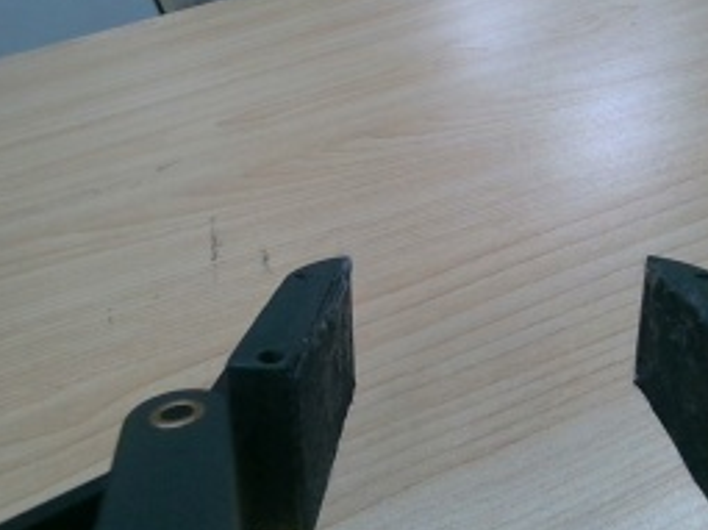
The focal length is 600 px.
Question: The point at [484, 187] and the point at [59, 145]: which is further from the camera? Format: JSON
Answer: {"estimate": "point at [59, 145]"}

Question: Of the two, the point at [417, 92] and the point at [664, 303], which one is farther back? Format: JSON
Answer: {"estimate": "point at [417, 92]"}

Question: camera to the point at [262, 242] distance pls
[millimeters] Format: JSON
Answer: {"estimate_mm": 263}

